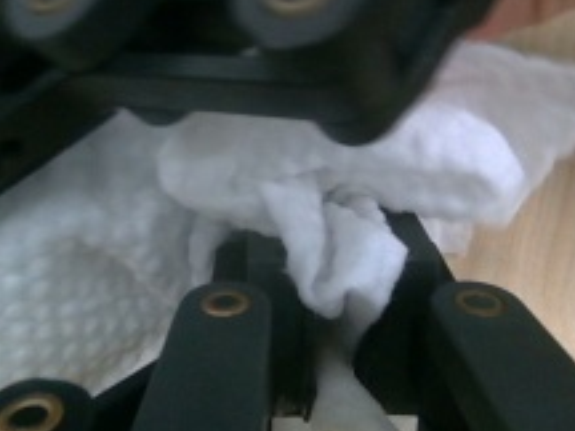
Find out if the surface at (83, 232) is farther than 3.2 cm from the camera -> yes
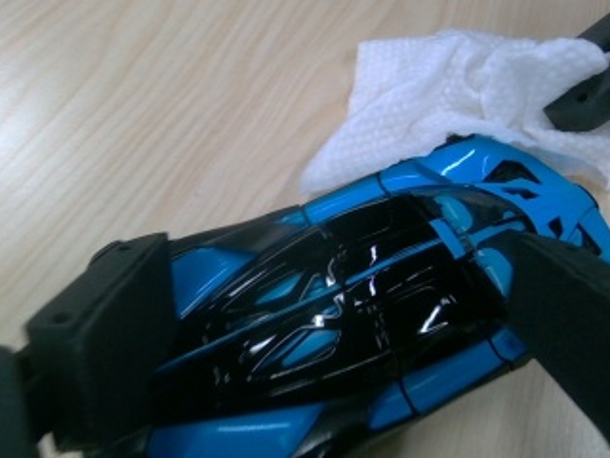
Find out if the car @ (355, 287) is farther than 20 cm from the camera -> no
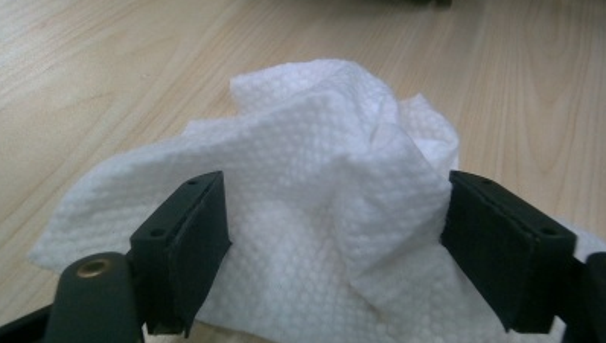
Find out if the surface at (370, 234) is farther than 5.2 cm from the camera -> yes
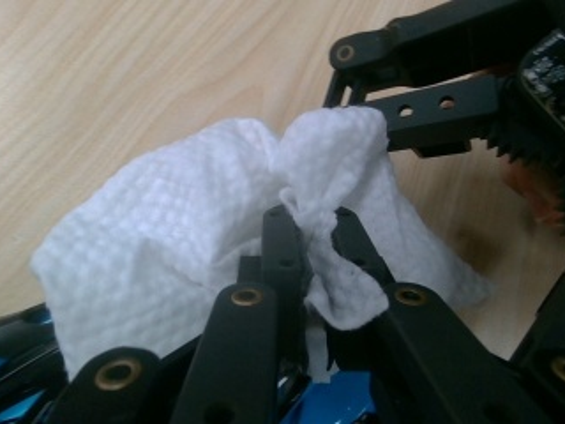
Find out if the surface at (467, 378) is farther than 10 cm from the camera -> no
